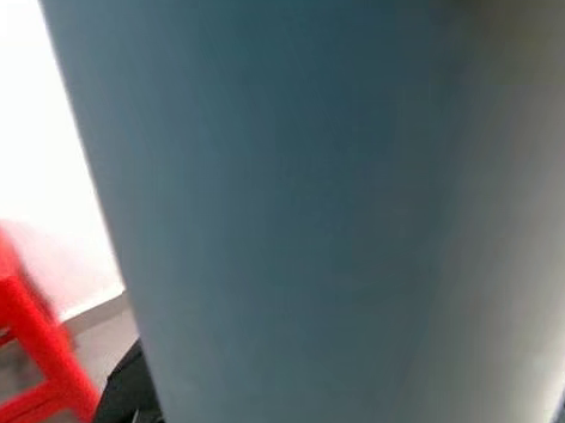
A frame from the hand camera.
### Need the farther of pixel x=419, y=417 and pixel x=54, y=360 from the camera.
Pixel x=54, y=360.

